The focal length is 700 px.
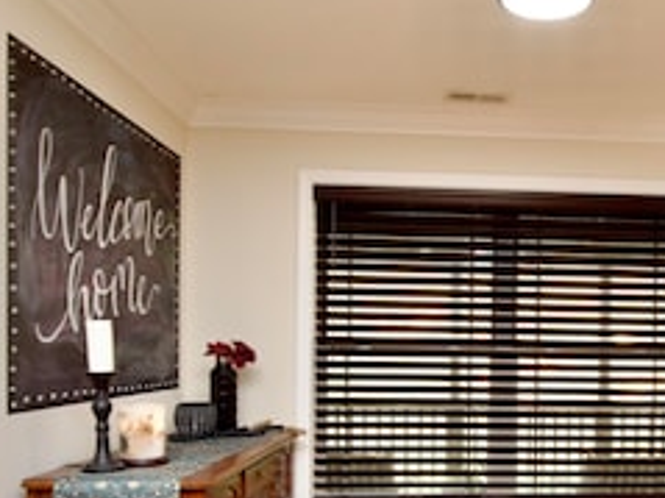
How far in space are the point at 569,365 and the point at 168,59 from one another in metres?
2.14

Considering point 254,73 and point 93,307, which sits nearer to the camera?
point 93,307

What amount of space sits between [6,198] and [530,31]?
167cm

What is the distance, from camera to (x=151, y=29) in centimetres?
278

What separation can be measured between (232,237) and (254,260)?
143 millimetres

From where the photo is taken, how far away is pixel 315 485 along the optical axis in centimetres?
323

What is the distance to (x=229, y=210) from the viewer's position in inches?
136

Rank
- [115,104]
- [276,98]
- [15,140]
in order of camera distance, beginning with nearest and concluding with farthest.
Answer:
[15,140] < [115,104] < [276,98]

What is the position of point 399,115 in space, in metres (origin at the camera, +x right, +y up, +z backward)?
(0.34, 0.59, -3.34)

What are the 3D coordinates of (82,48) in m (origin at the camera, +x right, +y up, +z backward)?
(-0.76, 0.61, -2.63)

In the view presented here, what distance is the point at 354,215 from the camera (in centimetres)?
340

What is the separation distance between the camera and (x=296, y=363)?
332 cm

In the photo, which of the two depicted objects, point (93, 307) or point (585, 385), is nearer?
point (93, 307)

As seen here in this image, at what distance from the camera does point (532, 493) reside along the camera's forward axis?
3.11m

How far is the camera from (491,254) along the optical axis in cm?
329

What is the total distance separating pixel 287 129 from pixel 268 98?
0.16 m

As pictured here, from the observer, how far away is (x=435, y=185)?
3324 millimetres

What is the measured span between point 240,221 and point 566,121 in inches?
62.0

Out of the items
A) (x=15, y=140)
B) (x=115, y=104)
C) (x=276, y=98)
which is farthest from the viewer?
(x=276, y=98)

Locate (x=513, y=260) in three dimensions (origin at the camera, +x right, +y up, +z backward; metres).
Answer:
(0.88, -0.06, -3.27)

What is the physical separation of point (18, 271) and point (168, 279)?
104cm

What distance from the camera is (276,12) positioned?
2.54m
